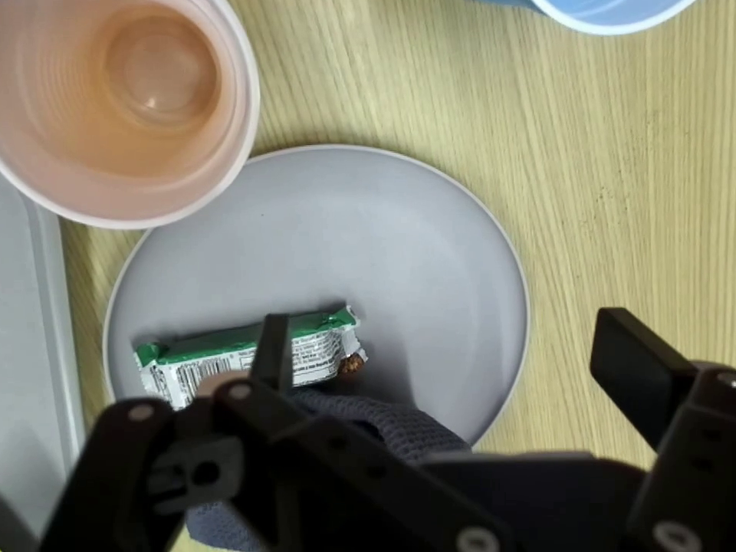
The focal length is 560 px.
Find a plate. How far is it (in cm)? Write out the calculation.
Location: (378, 231)
Edges: (127, 258), (528, 309)
Apparent size = sqrt((528 - 127)**2 + (309 - 258)**2) = 404 px
Real size ~ 24.7 cm
Distance from the camera = focal length * real size / apparent size = 560 * 24.7 / 404 = 34.2 cm
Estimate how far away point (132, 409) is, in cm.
10.6
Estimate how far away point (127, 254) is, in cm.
32.2
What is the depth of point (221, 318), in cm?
34.2
